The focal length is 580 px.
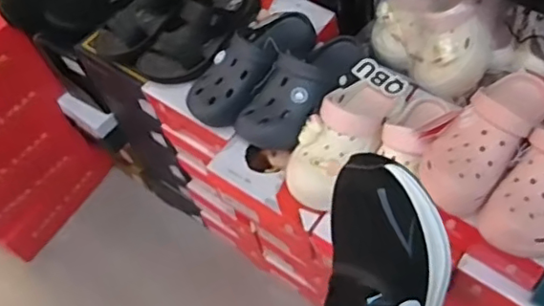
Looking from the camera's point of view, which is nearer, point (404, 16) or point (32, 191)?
point (404, 16)

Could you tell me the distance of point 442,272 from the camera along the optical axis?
0.443 m

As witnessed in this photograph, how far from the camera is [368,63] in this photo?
3.053 ft

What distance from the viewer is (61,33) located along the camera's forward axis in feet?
3.709

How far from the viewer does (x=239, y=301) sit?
1531 millimetres

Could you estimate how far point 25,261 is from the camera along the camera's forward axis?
1.527 metres

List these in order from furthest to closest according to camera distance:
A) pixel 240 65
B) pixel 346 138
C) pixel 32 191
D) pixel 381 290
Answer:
pixel 32 191, pixel 240 65, pixel 346 138, pixel 381 290

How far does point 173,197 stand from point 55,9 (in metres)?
0.590

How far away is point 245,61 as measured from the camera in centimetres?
92.0

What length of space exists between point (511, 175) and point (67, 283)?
1175 mm

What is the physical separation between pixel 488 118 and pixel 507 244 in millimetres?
158

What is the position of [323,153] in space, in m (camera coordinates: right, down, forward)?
(0.077, 0.000, 0.845)

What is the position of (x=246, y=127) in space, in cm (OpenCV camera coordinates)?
(-3.8, -4.1, 90.8)

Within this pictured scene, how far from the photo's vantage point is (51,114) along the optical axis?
53.73 inches

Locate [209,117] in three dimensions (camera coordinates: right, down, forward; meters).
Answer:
(-0.096, -0.059, 0.935)

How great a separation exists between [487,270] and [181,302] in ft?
3.078

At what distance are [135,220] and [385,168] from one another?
1.209 metres

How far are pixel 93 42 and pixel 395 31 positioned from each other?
54.4 cm

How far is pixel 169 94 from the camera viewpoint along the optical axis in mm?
1015

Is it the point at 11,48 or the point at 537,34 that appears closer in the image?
the point at 537,34

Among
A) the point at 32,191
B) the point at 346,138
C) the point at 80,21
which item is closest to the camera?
the point at 346,138

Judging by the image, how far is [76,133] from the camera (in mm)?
1456

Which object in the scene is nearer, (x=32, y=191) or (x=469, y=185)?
(x=469, y=185)
